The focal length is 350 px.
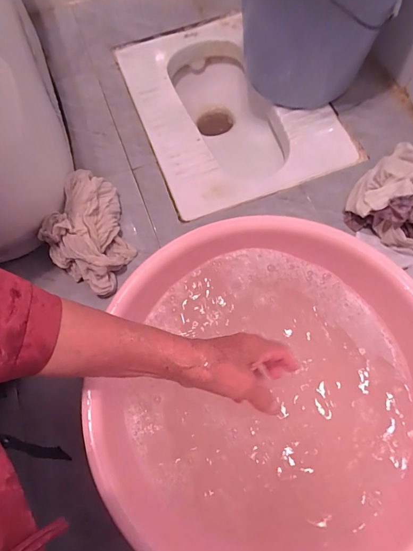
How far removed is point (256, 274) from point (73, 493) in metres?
0.439

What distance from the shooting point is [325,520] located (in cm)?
41.1

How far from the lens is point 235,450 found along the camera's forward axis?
18.00 inches

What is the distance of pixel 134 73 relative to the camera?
33.82 inches

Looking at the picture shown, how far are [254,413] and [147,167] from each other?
0.542m

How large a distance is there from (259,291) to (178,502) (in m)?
0.290

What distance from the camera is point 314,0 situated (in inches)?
21.47

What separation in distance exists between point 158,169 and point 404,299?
52.7 cm

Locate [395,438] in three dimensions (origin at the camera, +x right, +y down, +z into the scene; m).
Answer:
(0.240, 0.208, 0.448)

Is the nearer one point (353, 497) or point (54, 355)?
point (54, 355)

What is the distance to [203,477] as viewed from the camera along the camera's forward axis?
1.447ft

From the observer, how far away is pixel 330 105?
0.786 m

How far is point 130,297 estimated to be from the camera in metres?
0.485

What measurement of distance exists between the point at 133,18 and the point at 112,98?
0.293 meters

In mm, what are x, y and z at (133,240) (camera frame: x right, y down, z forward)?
(-141, -68, 681)

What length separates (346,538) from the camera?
39.6 centimetres

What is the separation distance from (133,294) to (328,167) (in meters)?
0.495

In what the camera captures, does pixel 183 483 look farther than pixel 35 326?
Yes

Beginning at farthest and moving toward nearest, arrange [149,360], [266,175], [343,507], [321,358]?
[266,175], [321,358], [343,507], [149,360]

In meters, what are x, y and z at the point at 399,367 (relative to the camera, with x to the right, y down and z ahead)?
(0.264, 0.126, 0.484)

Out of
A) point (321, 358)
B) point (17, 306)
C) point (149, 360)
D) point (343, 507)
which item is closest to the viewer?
point (17, 306)

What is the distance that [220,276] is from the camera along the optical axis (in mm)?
521

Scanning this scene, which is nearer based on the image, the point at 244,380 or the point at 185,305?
the point at 244,380
